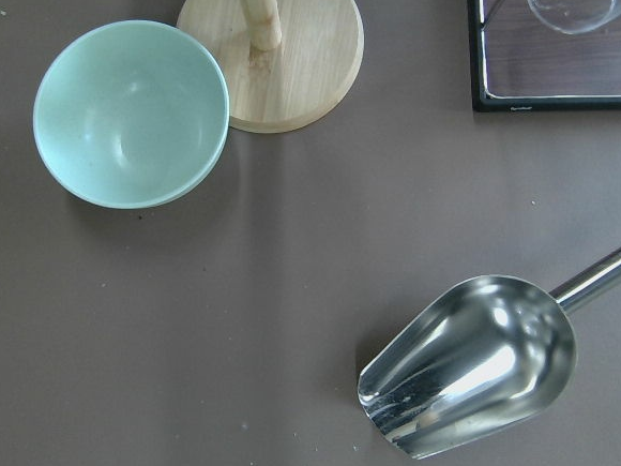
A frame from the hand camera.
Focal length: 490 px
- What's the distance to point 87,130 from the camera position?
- 14.5 inches
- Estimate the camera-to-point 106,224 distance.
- 15.0 inches
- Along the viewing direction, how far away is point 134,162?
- 14.9 inches
